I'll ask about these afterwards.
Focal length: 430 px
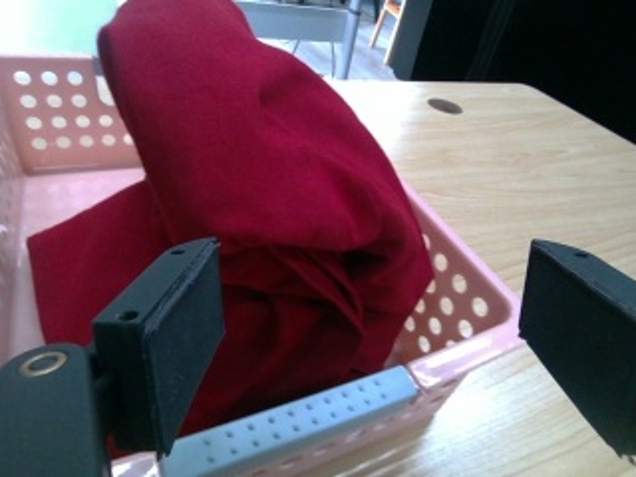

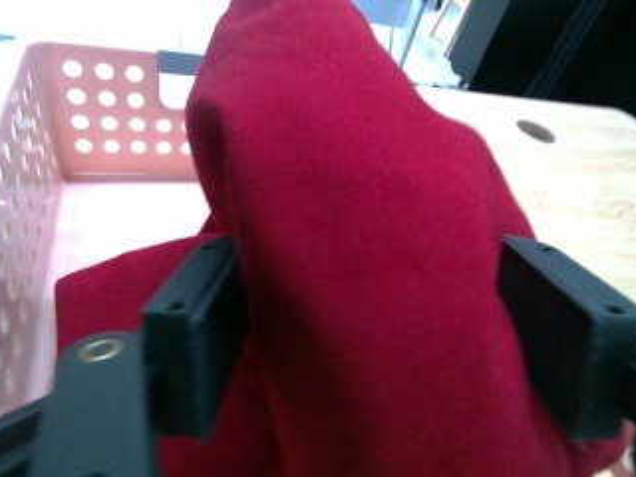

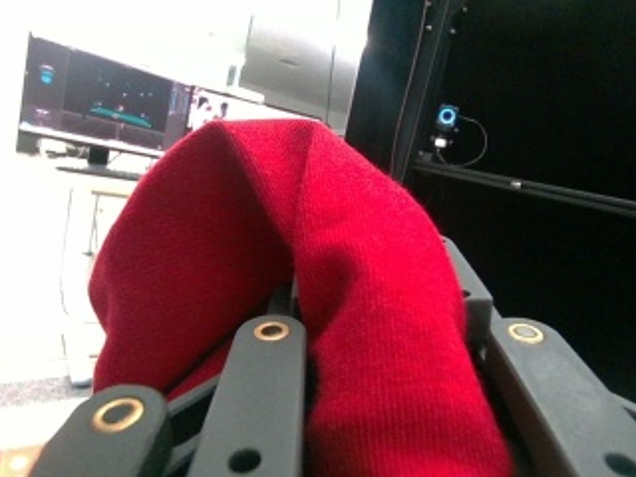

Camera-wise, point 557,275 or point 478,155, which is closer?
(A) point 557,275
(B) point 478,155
A
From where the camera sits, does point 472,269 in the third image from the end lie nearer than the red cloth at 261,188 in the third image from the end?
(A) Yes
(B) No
B
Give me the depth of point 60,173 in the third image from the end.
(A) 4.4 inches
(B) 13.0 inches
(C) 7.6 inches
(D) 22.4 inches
B
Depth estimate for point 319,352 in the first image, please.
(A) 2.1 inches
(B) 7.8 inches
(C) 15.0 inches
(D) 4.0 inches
B
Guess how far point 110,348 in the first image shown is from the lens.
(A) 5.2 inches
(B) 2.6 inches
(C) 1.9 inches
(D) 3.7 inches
B
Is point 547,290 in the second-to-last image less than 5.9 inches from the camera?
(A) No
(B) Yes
B
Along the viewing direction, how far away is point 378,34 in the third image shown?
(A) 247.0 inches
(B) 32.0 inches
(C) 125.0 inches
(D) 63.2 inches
D
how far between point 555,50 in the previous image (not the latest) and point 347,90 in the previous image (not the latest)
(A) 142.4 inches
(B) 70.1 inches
B
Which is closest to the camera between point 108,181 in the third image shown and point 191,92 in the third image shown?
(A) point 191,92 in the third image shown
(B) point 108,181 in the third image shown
B
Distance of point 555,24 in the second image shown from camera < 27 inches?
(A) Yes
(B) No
B
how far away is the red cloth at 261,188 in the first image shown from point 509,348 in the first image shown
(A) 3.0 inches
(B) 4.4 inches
B
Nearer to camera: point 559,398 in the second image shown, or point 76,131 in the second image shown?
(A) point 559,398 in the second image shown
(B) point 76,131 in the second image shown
A
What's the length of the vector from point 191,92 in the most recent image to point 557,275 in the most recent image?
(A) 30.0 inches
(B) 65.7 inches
B
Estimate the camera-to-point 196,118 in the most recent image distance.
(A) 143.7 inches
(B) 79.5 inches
B
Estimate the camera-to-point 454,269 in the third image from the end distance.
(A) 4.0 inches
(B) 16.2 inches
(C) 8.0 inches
C
